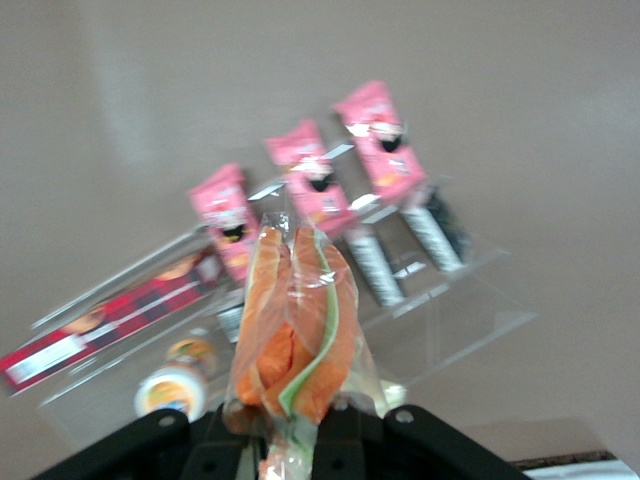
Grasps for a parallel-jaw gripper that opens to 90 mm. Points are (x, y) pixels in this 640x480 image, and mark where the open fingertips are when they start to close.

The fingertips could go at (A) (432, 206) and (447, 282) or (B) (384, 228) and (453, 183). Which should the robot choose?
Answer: B

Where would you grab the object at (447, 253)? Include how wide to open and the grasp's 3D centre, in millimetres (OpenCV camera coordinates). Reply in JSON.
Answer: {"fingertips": [[406, 245], [460, 208]], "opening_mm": 66, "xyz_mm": [111, -14, 392]}

